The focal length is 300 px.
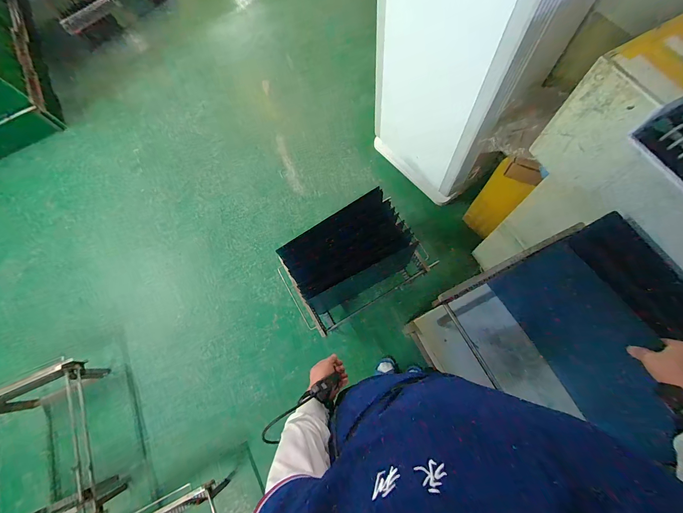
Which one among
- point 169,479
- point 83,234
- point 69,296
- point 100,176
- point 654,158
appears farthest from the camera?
point 100,176

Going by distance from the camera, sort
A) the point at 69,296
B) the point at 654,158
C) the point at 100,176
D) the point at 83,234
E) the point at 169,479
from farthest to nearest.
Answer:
1. the point at 100,176
2. the point at 83,234
3. the point at 69,296
4. the point at 169,479
5. the point at 654,158

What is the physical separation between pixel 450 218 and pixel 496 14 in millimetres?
1033

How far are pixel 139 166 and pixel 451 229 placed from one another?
213.0cm

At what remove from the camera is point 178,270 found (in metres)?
1.74

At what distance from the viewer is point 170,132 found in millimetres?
2181

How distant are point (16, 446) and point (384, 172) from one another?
2.33m

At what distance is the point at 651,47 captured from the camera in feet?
2.06

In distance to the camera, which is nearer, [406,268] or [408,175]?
[406,268]

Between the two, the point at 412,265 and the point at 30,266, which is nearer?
the point at 412,265

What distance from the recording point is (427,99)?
4.403 ft

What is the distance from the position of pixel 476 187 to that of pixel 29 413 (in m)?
2.55

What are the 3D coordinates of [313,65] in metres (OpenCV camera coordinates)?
(-0.224, -1.507, 2.355)

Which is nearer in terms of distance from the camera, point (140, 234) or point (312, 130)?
point (140, 234)

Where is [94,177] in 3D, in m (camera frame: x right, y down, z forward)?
(-1.702, -0.547, 2.051)

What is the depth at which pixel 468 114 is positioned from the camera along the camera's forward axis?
1.21 metres

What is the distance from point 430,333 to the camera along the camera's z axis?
998 millimetres

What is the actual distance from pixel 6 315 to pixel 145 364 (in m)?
0.88

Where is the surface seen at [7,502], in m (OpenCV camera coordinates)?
(-1.450, 1.067, 1.294)

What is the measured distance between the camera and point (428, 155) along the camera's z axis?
1589mm

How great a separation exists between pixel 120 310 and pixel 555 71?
2627 mm

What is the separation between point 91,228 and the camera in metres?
1.88

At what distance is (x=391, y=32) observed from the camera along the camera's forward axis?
1218mm
